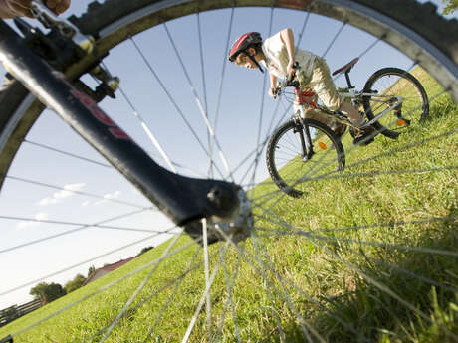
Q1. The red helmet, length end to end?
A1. Around 0.28 m.

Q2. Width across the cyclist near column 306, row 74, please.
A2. Around 0.43 m.

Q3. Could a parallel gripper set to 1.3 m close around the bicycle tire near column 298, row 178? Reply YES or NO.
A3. YES.

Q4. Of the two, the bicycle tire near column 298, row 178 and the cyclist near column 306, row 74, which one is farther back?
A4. The cyclist.

